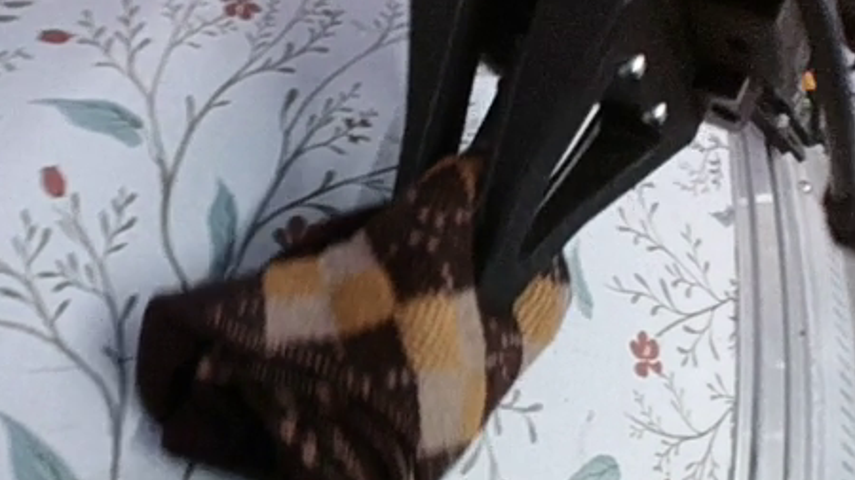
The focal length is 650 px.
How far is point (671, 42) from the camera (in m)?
0.124
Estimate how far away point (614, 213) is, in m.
0.240
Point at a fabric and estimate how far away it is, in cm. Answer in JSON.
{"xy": [335, 376], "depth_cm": 11.3}
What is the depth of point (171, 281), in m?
0.150
